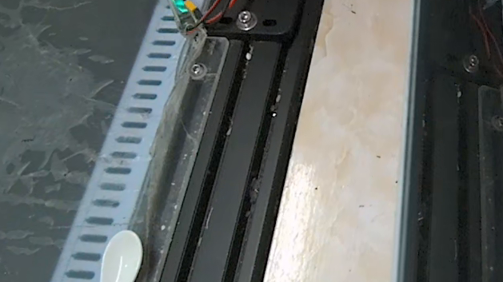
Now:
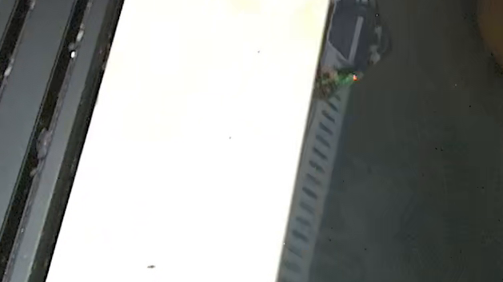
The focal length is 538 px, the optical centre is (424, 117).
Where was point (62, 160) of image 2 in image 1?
[267, 204]
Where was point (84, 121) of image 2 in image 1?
[282, 170]
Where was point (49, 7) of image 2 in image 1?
[256, 76]
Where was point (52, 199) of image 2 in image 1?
[261, 236]
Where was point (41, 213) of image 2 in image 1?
[253, 248]
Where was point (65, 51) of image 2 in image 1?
[268, 111]
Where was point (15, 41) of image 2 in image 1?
[234, 107]
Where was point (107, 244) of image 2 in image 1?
[301, 276]
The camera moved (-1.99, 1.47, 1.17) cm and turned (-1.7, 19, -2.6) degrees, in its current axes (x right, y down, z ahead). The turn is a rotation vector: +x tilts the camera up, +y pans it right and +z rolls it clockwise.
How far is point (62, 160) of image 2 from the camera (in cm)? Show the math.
In image 1: (267, 204)
Lens distortion: small, but non-square pixels can throw off triangulation
Depth ≈ 29.2 cm
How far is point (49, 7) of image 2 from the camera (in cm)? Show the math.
In image 1: (256, 76)
Lens distortion: small, but non-square pixels can throw off triangulation
Depth ≈ 32.7 cm
